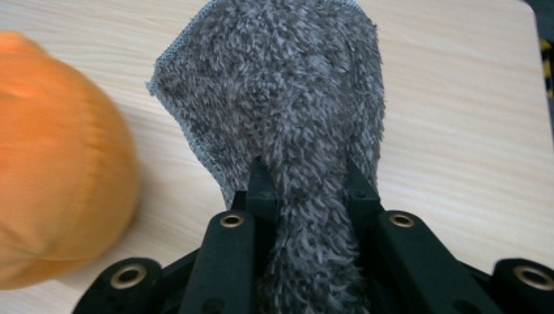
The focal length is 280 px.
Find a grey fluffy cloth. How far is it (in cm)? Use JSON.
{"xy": [265, 83], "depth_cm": 9.5}
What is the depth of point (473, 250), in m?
0.192
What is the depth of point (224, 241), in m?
0.065
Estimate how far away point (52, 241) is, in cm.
14.0
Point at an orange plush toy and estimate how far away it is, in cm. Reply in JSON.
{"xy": [69, 172], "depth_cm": 14.4}
